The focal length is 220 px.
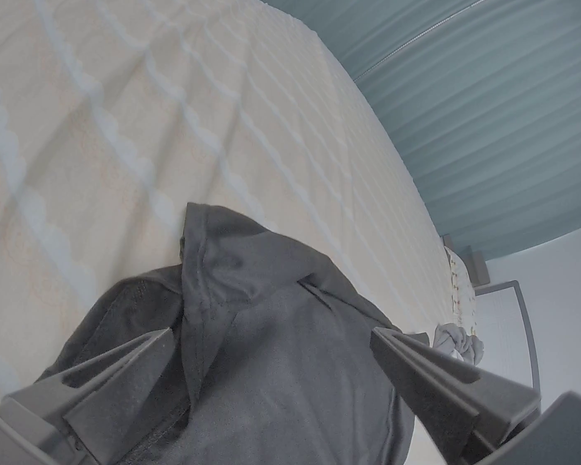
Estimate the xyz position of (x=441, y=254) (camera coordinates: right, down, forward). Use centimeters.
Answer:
(83.0, 12.2, 105.7)

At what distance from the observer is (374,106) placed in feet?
4.058

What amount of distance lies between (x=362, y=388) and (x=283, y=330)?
15.9 centimetres

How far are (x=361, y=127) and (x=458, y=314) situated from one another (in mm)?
1003

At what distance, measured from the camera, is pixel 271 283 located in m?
0.175

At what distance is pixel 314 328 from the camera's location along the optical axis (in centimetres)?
20.3

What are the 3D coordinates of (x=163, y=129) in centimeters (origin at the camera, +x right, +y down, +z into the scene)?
(-10.5, -8.7, 15.0)

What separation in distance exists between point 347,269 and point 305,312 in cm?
10.7

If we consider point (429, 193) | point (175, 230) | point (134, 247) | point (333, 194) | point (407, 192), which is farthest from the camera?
point (429, 193)

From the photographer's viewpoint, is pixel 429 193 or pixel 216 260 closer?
pixel 216 260

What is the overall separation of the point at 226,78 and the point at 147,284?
10.13 inches

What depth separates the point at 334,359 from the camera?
210 millimetres

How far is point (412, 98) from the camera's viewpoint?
1111 mm

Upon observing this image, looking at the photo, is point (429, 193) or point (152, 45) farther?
point (429, 193)

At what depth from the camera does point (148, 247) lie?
0.122 m

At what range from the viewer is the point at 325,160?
34.3 cm

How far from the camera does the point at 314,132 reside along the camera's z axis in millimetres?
349

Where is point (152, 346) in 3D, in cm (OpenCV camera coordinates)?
(-5.6, 4.8, 7.3)

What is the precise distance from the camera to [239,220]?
172 mm

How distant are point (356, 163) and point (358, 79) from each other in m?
1.124

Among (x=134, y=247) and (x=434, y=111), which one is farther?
(x=434, y=111)

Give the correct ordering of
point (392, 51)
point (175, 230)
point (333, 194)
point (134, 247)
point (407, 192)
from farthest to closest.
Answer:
point (392, 51) > point (407, 192) > point (333, 194) > point (175, 230) > point (134, 247)

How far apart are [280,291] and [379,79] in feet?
4.881
